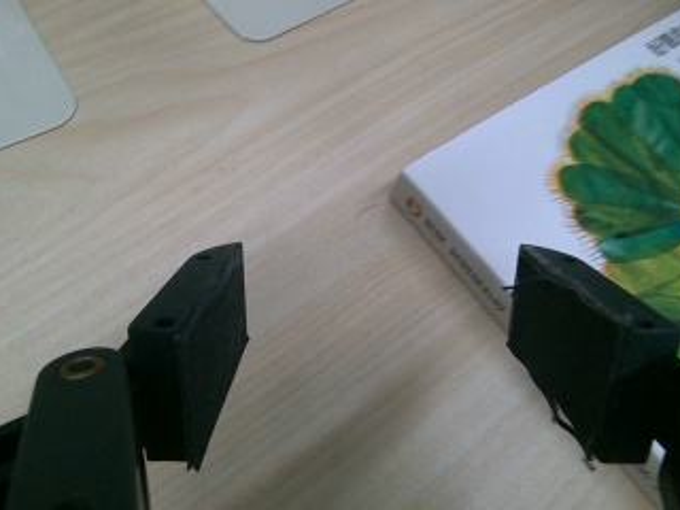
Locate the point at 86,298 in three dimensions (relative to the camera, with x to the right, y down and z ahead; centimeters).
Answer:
(-7.1, 1.2, 12.8)

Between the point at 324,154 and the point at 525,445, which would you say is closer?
the point at 525,445

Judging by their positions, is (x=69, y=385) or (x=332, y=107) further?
(x=332, y=107)

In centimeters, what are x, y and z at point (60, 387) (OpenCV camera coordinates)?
(-3.7, 1.8, 6.2)

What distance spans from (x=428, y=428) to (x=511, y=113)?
0.342 ft

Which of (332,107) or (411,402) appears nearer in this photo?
(411,402)

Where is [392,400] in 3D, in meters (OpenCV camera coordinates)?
(0.014, 0.040, 0.127)

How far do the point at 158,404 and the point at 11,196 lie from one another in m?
0.107

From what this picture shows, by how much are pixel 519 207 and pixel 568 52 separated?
10.1 cm

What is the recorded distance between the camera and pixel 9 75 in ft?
0.507

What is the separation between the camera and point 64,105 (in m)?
0.152

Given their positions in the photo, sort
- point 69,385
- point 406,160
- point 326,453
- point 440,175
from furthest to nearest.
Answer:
point 406,160
point 440,175
point 326,453
point 69,385

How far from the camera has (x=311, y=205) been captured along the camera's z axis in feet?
0.488

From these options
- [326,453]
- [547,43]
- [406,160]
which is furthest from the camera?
[547,43]

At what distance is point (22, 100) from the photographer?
0.151 m

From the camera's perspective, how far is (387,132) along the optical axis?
0.540 feet

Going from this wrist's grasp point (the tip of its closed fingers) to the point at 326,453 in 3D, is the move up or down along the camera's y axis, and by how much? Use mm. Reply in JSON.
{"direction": "down", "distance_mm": 44}

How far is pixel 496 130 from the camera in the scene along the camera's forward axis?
0.150 metres

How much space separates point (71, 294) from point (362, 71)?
0.126 metres

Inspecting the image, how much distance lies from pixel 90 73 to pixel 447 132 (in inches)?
5.02

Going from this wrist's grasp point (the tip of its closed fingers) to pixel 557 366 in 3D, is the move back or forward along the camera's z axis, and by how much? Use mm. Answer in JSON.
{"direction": "back", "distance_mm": 31}

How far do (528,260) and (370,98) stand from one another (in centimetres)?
10.2

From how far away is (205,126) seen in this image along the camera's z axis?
6.14 inches

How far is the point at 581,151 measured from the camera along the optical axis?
15.1 centimetres

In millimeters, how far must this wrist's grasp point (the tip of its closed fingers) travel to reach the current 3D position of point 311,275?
32

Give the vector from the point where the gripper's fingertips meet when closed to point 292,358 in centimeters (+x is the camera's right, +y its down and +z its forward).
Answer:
(-2.3, 2.1, 1.5)

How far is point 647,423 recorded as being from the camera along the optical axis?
0.069 m
